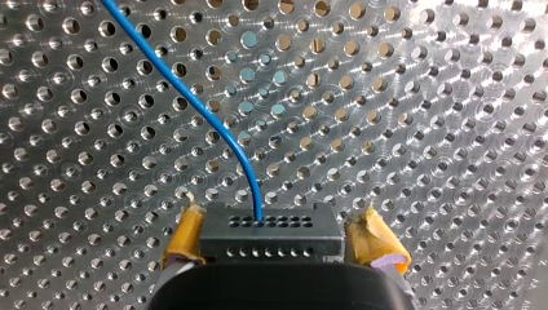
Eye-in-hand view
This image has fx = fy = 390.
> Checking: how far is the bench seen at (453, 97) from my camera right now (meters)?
0.271
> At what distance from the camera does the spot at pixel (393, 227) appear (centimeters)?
30.6
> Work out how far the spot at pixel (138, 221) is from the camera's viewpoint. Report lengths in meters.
0.298
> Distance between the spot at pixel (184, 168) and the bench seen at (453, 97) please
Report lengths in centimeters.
19.8
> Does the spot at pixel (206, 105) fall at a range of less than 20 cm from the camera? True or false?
False
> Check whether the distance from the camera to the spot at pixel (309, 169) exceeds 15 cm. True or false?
True
